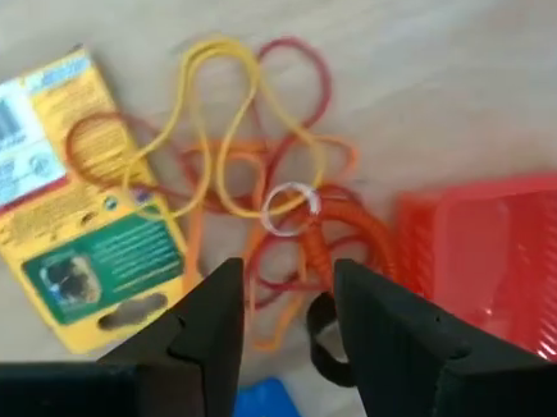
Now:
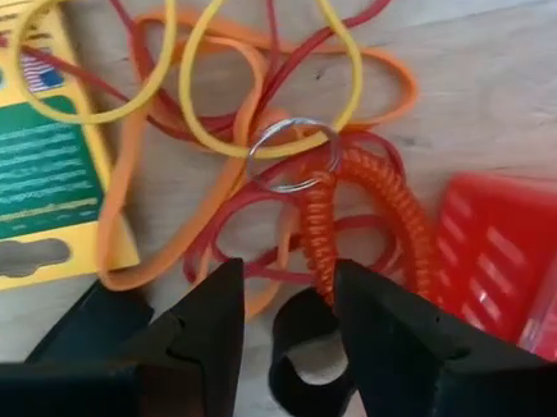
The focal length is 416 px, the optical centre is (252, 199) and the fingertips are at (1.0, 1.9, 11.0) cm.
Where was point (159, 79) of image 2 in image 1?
[206, 183]
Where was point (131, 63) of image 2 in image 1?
[186, 178]
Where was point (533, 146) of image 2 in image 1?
[441, 166]
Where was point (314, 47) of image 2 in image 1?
[289, 144]
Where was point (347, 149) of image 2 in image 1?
[323, 197]
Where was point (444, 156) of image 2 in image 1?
[387, 186]
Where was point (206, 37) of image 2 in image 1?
[228, 154]
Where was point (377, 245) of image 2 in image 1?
[358, 255]
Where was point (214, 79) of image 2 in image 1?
[236, 176]
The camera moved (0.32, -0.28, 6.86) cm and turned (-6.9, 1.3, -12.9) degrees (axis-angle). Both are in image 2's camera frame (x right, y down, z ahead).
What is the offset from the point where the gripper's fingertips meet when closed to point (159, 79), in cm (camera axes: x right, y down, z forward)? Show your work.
Match in image 1: (206, 183)
Lens distortion: small
Without the rotation = (206, 183) rotated by (6.9, -1.3, 12.9) degrees = (206, 121)
Shift in x = 206 - 159 = 47 px
Pixels from centre = 206 - 252 = -46 px
Depth = (focal length * move right - pixels from centre * move ahead) / shift = (416 * 0.32 - (-46) * 6.86) / 47 = (133.12 - (-315.56)) / 47 = 448.68 / 47 = 9.5 cm
Right of the camera = (x - centre x) * depth / focal length = (159 - 252) * 9.5 / 416 = -2.1 cm
Down from the camera = (y - centre y) * depth / focal length = (79 - 199) * 9.5 / 416 = -2.7 cm
Offset = (right, down, depth) - fingertips = (-2.1, -2.7, 9.5) - (1.0, 1.9, 11.0) = (-3.1, -4.6, -1.5) cm
Between the fingers? no
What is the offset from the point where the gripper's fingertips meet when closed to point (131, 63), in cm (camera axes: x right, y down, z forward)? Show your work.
Match in image 1: (186, 178)
Lens distortion: small
Without the rotation = (186, 178) rotated by (6.9, -1.3, 12.9) degrees = (187, 112)
Shift in x = 187 - 131 = 56 px
Pixels from centre = 187 - 252 = -65 px
Depth = (focal length * move right - pixels from centre * move ahead) / shift = (416 * 0.32 - (-65) * 6.86) / 56 = (133.12 - (-445.9)) / 56 = 579.02 / 56 = 10.3 cm
Right of the camera = (x - centre x) * depth / focal length = (131 - 252) * 10.3 / 416 = -3.0 cm
Down from the camera = (y - centre y) * depth / focal length = (63 - 199) * 10.3 / 416 = -3.4 cm
Offset = (right, down, depth) - fingertips = (-3.0, -3.4, 10.3) - (1.0, 1.9, 11.0) = (-4.0, -5.3, -0.7) cm
Between the fingers? no
